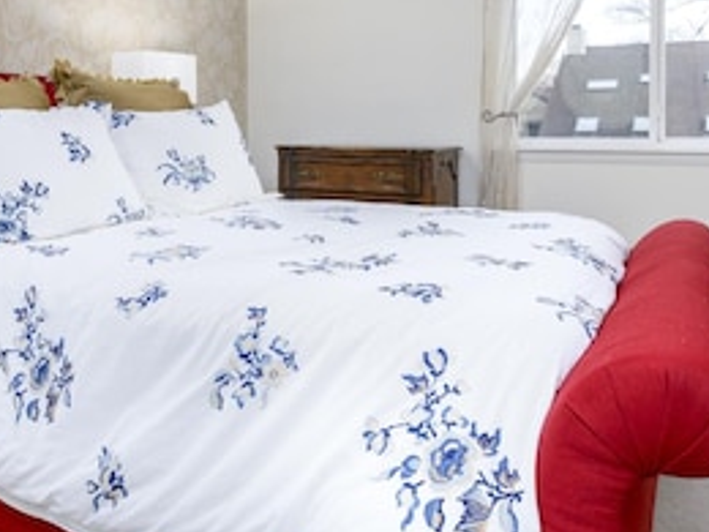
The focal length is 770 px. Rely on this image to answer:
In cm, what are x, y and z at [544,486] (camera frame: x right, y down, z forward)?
(24, 29, 118)

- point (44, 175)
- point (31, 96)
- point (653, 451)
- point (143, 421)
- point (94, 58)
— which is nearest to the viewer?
point (653, 451)

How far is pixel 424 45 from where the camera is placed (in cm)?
472

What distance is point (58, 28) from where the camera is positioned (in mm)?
3354

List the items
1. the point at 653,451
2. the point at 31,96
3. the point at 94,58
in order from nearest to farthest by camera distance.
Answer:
the point at 653,451, the point at 31,96, the point at 94,58

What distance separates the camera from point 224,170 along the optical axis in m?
2.83

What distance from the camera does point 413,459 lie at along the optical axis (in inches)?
48.6

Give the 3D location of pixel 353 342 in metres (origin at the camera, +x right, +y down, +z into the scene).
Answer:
(-0.01, 0.12, 1.34)

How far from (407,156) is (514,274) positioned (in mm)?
2784

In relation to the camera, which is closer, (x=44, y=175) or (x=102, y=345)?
(x=102, y=345)

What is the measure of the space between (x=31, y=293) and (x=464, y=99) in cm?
355

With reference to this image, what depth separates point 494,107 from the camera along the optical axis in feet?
15.0

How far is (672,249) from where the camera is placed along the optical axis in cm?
206

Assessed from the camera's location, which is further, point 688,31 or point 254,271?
point 688,31

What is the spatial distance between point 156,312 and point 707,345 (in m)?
0.87

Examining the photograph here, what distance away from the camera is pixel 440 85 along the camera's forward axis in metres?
4.73

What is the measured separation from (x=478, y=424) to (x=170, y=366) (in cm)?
54

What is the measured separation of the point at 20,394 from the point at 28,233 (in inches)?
20.9

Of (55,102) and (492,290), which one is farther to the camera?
(55,102)

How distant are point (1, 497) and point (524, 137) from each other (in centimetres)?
371

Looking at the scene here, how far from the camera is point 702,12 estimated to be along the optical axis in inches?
170

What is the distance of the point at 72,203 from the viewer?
2.05 meters

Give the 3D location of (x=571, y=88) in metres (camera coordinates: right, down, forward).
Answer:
(1.18, -1.02, 4.58)
